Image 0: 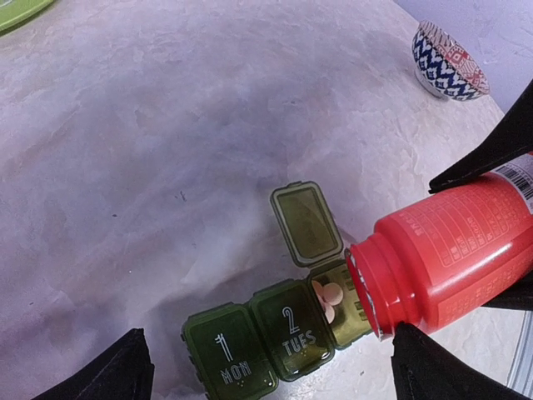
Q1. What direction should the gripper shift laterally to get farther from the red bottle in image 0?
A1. left

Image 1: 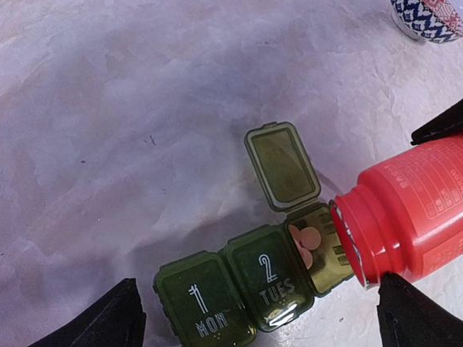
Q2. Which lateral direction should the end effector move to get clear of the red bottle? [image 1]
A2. left

